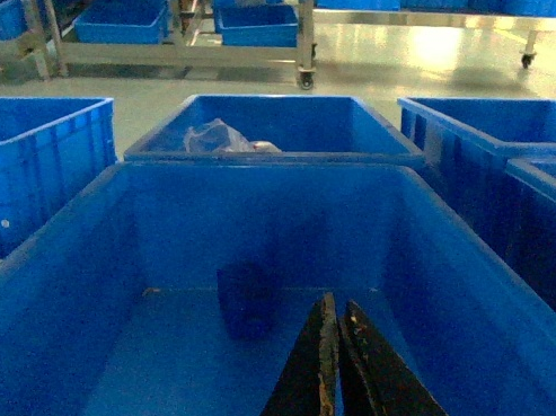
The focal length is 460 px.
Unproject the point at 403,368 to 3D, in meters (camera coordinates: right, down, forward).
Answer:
(0.022, 0.028, 0.077)

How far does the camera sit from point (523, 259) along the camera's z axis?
0.490m

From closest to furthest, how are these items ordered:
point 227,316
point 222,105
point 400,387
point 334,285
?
1. point 400,387
2. point 227,316
3. point 334,285
4. point 222,105

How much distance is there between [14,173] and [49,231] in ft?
1.044

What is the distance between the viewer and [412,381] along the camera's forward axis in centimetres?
7.3

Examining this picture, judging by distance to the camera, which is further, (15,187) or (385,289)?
(15,187)

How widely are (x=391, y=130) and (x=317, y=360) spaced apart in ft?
2.007

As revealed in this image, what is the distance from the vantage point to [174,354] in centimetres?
44.4

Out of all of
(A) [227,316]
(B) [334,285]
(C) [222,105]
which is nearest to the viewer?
(A) [227,316]

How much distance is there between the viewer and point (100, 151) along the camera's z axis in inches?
35.00

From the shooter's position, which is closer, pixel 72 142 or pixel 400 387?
pixel 400 387

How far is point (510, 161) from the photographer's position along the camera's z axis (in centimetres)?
50.4

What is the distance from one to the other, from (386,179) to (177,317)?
272 mm

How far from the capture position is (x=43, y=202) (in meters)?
0.663

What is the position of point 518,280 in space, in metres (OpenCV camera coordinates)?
(0.146, 0.044, 0.269)

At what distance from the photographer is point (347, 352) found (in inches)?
3.22

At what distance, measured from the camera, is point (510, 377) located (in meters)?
0.251

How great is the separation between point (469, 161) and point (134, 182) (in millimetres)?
433

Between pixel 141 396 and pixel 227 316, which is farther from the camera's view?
pixel 227 316

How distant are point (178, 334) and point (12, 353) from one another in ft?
0.689

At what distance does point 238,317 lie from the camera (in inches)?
17.70

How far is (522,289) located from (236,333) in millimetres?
282

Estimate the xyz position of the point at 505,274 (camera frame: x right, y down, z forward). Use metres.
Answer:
(0.141, 0.041, 0.276)
